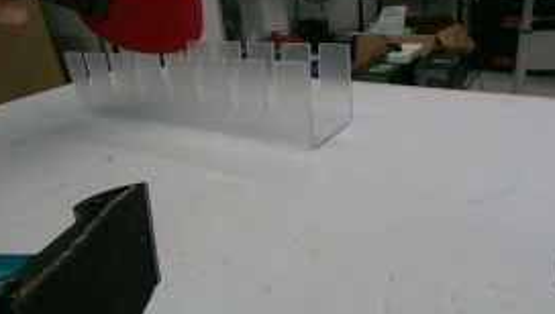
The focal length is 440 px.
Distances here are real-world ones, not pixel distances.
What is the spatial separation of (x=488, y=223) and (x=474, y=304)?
0.06m

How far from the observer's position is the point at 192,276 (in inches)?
8.49

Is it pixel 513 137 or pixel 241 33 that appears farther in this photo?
pixel 241 33

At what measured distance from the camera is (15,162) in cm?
39.2

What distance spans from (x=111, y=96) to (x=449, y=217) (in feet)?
1.21

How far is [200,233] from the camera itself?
251 mm

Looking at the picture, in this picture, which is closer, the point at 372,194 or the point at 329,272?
the point at 329,272

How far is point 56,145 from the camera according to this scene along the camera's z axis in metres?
0.42

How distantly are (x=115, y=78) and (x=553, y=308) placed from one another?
1.385 ft

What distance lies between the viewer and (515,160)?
0.925 ft

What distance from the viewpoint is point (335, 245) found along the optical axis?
0.22 meters

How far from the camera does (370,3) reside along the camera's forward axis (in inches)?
128.23

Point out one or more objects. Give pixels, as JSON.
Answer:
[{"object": "clear acrylic slotted rack", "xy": [217, 86]}]

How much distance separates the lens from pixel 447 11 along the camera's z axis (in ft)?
9.44

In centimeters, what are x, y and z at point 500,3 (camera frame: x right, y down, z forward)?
(130.2, -89.7, 253.0)

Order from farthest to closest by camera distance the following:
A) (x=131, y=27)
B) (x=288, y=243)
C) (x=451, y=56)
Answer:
(x=451, y=56), (x=131, y=27), (x=288, y=243)

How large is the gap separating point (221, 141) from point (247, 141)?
24 millimetres

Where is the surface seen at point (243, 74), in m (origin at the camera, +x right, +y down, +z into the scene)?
(-0.025, -0.062, 0.344)
